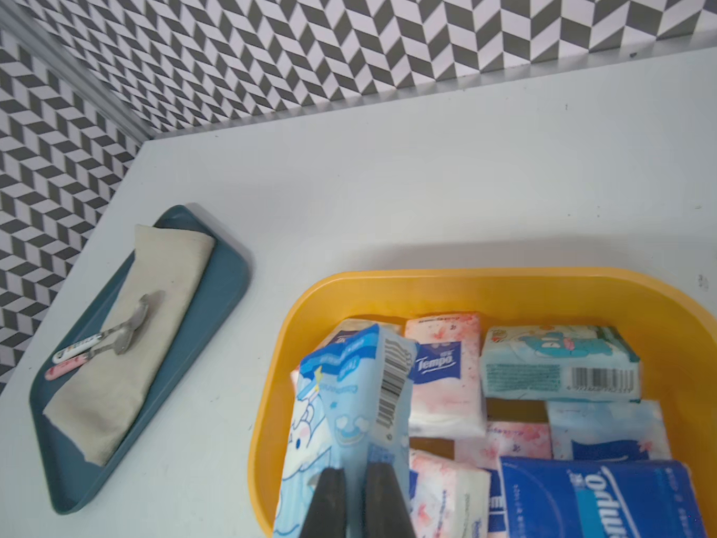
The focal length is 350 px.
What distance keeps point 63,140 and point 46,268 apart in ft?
0.71

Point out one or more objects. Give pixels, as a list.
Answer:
- pale blue pack (349, 399)

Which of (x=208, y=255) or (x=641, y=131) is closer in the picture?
(x=641, y=131)

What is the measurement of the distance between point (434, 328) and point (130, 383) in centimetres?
32.6

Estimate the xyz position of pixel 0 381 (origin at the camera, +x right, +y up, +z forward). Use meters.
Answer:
(-0.575, -0.168, 0.507)

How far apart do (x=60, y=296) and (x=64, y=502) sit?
31.4 centimetres

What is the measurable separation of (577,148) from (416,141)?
14.1cm

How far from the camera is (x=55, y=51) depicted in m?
0.52

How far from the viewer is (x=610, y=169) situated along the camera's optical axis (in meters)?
0.30

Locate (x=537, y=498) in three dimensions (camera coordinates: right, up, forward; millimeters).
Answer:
(80, -97, 168)

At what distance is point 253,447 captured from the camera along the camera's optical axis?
0.23 m

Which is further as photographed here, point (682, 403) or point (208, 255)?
point (208, 255)

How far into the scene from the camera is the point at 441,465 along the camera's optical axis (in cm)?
18.8

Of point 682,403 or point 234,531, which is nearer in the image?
point 682,403

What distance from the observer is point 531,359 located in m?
0.20

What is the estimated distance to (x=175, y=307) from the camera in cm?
38.1

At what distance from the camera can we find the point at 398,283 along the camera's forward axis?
23.9 cm

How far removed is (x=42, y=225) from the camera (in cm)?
55.4
